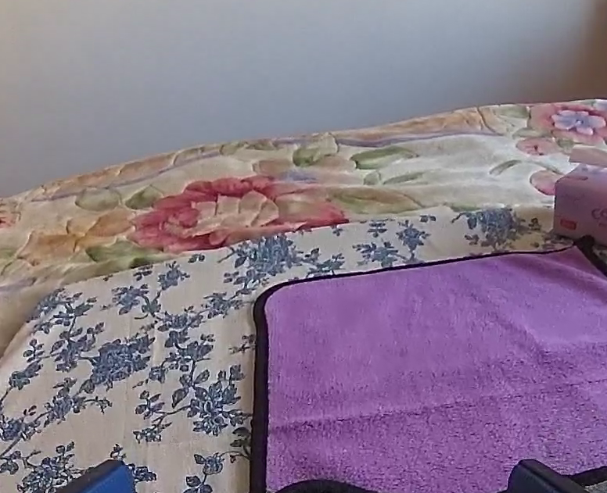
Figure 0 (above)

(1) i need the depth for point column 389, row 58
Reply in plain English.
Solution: It's roughly 166.6 centimeters from the lens.
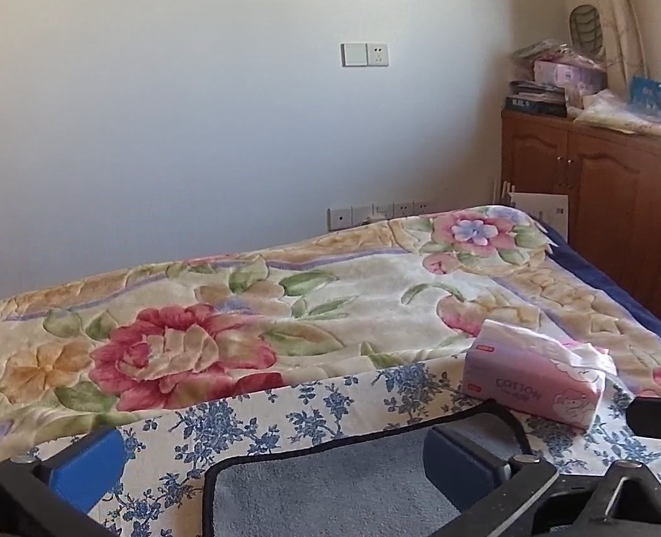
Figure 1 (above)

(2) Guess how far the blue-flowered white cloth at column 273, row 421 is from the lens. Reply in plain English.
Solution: Estimated at 47.1 centimeters.
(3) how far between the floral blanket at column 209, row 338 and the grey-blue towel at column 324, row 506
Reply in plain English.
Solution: About 37.1 centimeters.
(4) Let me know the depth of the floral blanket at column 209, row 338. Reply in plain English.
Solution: I'd estimate 66.6 centimeters.
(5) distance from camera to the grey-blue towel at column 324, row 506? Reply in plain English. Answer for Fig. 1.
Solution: 35.1 centimeters from the camera.
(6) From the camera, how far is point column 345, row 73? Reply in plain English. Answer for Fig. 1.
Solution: 156.2 centimeters or so.
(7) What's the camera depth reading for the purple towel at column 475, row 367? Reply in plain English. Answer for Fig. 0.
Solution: About 33.2 centimeters from the camera.
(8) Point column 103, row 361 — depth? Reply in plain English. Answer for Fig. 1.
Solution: Roughly 61.4 centimeters.
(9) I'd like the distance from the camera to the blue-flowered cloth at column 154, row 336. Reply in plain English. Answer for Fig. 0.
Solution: 42.5 centimeters or so.
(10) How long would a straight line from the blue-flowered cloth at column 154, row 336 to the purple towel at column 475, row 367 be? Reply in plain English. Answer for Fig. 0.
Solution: I get 23.5 centimeters.
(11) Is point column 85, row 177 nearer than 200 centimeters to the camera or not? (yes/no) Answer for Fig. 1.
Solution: yes
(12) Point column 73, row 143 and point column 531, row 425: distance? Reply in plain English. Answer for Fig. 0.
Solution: About 163.5 centimeters apart.
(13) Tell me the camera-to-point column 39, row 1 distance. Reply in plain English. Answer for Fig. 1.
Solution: I'd estimate 113.6 centimeters.
